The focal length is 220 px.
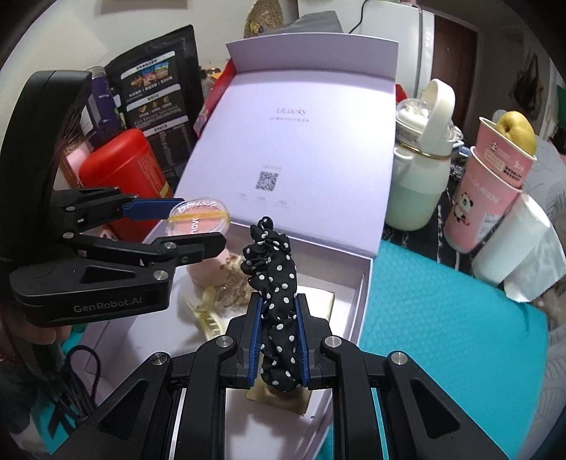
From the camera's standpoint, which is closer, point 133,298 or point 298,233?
point 133,298

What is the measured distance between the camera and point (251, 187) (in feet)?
0.663

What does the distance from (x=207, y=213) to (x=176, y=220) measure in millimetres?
26

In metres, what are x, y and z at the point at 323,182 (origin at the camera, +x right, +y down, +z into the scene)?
(0.040, -0.052, 0.184)

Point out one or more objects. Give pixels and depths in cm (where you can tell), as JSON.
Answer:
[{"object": "box", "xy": [357, 304]}, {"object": "gold card", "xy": [320, 301], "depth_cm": 16.4}, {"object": "black polka-dot scrunchie", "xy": [274, 279], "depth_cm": 11.5}, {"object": "pear", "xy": [516, 132]}, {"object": "white-lidded bottle", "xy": [419, 166], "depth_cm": 18.0}, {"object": "teal mat", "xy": [442, 318], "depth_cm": 17.0}]

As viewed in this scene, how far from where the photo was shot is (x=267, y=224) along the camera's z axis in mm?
135

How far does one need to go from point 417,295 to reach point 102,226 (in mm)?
371

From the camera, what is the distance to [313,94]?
0.204 meters

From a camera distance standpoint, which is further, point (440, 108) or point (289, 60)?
point (289, 60)

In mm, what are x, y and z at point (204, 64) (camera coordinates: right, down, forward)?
(-198, -473, 414)

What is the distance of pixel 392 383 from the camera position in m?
0.054

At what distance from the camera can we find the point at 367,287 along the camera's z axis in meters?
0.151

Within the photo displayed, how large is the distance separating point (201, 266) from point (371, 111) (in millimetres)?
232

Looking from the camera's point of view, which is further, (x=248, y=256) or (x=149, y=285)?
(x=248, y=256)

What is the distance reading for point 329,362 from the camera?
7.0cm

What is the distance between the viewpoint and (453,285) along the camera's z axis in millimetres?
188

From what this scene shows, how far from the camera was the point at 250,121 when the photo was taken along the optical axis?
0.715 ft

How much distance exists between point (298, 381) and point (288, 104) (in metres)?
0.252
